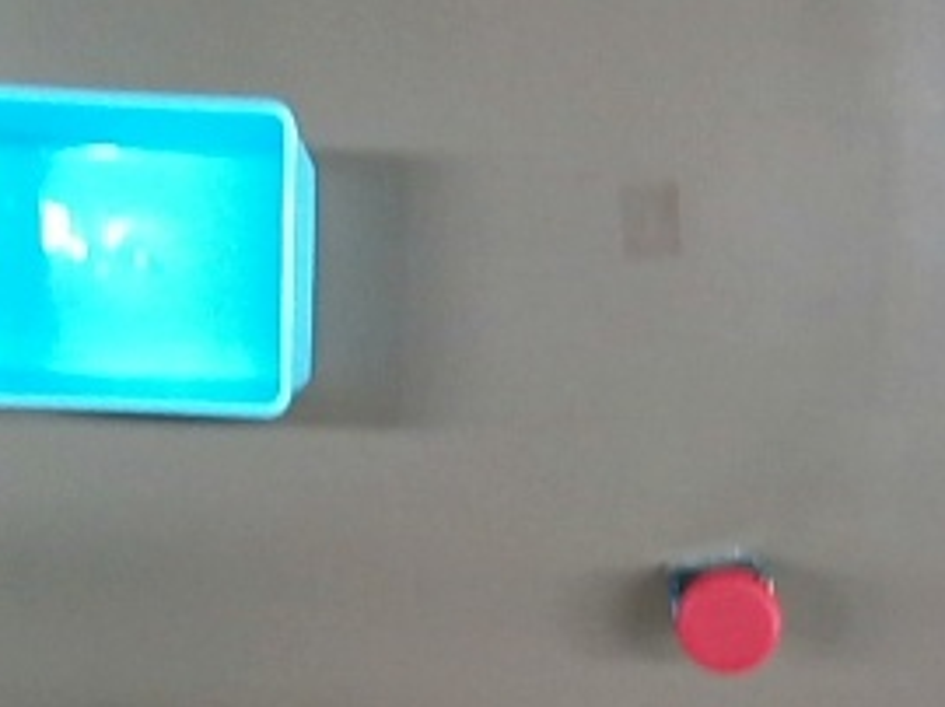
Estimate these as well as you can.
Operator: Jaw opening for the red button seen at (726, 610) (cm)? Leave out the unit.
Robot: 3.8
